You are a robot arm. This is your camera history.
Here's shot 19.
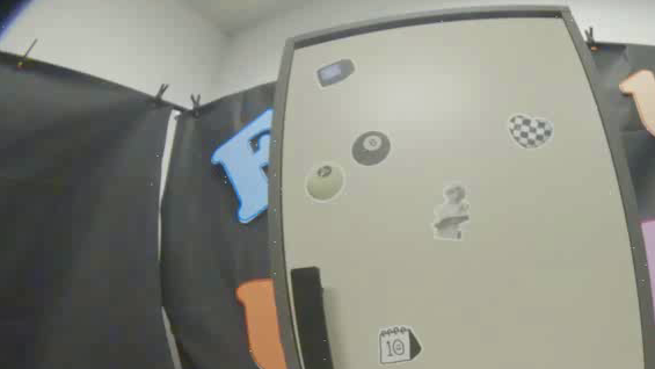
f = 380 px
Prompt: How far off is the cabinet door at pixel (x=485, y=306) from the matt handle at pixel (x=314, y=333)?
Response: 16.4 centimeters

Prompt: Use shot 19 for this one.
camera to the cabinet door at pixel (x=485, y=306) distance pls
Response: 30.3 centimeters

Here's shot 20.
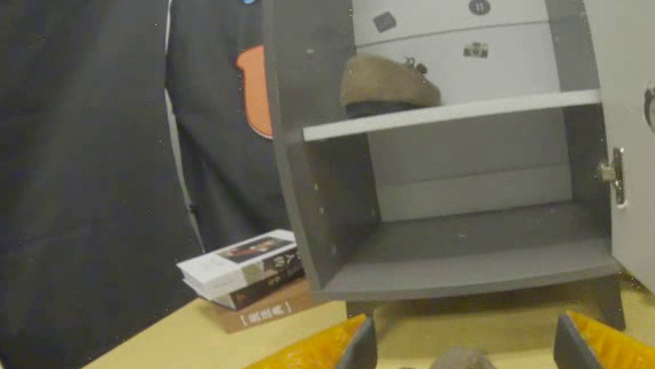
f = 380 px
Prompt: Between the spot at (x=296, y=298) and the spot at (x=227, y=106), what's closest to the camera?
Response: the spot at (x=296, y=298)

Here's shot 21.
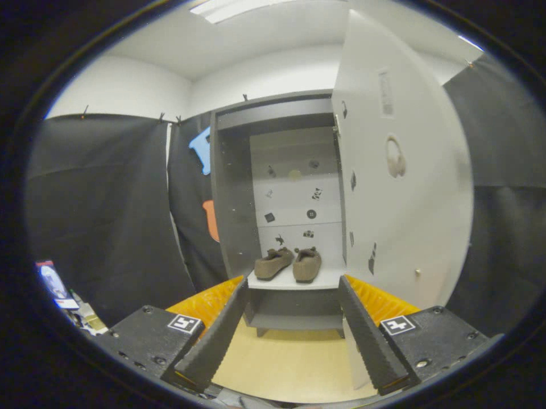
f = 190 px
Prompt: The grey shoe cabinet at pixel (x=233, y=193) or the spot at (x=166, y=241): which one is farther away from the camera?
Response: the spot at (x=166, y=241)

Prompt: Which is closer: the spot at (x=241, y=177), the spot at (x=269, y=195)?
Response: the spot at (x=241, y=177)

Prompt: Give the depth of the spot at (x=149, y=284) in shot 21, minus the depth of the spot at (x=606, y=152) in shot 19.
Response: 53.1 centimeters

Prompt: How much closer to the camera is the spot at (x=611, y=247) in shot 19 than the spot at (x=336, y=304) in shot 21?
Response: 35.0 centimeters

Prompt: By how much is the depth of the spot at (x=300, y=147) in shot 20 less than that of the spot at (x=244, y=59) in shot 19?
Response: 169.9 centimeters

